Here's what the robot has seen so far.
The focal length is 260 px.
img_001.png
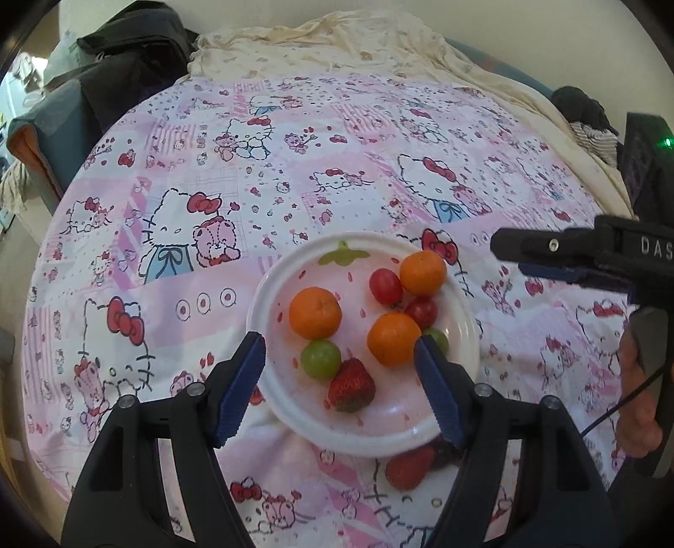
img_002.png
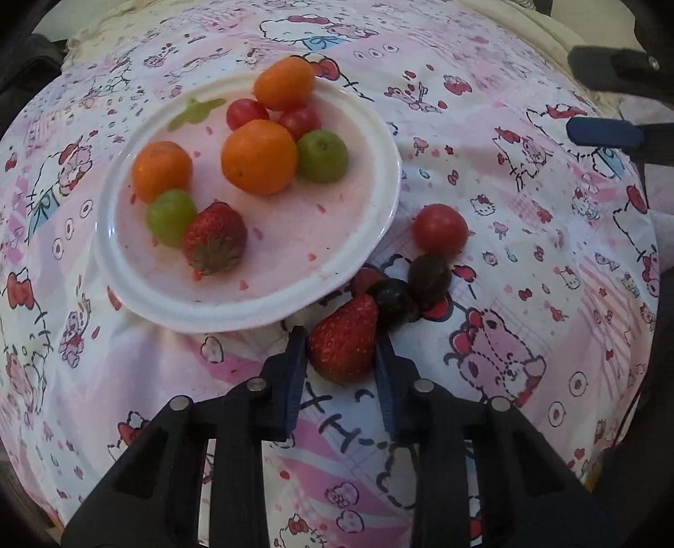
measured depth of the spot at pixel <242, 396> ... 7.0 centimeters.
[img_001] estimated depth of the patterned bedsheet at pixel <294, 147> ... 34.8 centimeters.
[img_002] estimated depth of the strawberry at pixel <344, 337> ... 10.3 centimeters.
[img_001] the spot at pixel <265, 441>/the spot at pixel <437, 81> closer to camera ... The spot at pixel <265, 441>.
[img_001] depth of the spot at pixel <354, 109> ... 42.3 centimeters.
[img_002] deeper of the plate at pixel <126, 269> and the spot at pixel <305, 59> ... The spot at pixel <305, 59>.
